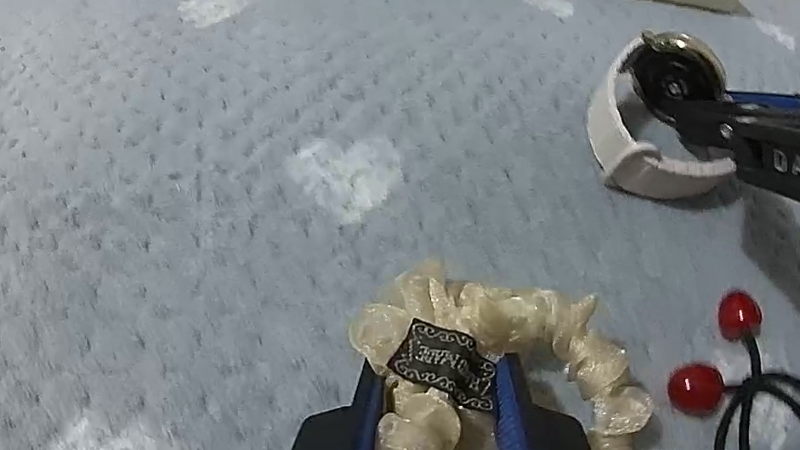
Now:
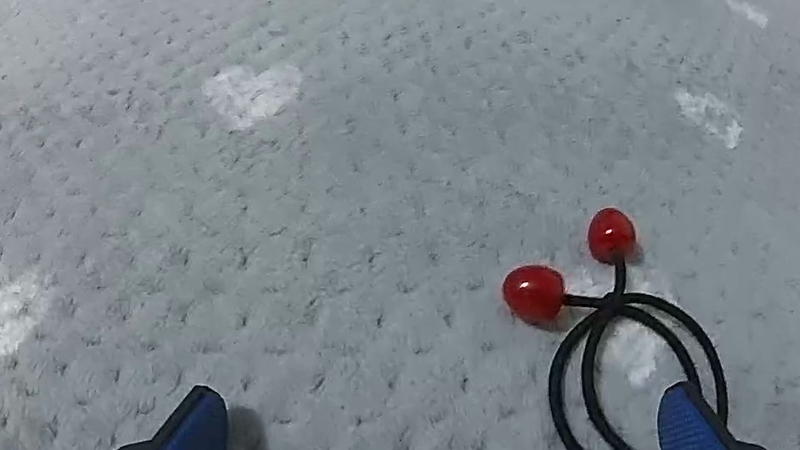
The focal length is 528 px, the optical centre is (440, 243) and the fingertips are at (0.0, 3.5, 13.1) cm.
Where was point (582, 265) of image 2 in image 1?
[716, 347]
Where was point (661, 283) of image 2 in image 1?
[778, 353]
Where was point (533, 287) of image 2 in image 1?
[697, 385]
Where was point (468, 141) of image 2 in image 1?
[588, 222]
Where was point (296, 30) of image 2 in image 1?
[372, 92]
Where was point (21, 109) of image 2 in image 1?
[58, 198]
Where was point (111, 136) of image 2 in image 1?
[188, 235]
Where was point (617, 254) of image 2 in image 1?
[747, 335]
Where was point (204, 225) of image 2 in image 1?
[345, 349]
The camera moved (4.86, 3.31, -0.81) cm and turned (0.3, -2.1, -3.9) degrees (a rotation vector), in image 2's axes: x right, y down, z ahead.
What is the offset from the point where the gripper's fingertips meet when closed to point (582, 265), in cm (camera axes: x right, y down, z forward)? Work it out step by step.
Match in image 1: (716, 347)
Lens distortion: too large to triangulate
Depth by eye ≈ 15.3 cm
Right of the camera = (x − centre x) × depth / focal length = (582 − 440) × 15.3 / 528 = 4.1 cm
Down from the camera = (y − centre y) × depth / focal length = (265 − 243) × 15.3 / 528 = 0.6 cm
From the fingertips = (right, down, depth) − fingertips = (4.1, 0.6, 15.3) − (0.0, 3.5, 13.1) = (4.1, -2.9, 2.2) cm
Between the fingers? no
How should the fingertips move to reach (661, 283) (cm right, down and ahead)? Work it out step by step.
Match in image 1: (778, 353)
Lens distortion: too large to triangulate
Depth by eye ≈ 15.2 cm
Right of the camera ≈ 6.8 cm
Down from the camera ≈ 1.2 cm
From the fingertips = (right, down, depth) − fingertips = (6.8, 1.2, 15.2) − (0.0, 3.5, 13.1) = (6.8, -2.3, 2.1) cm
Between the fingers? no
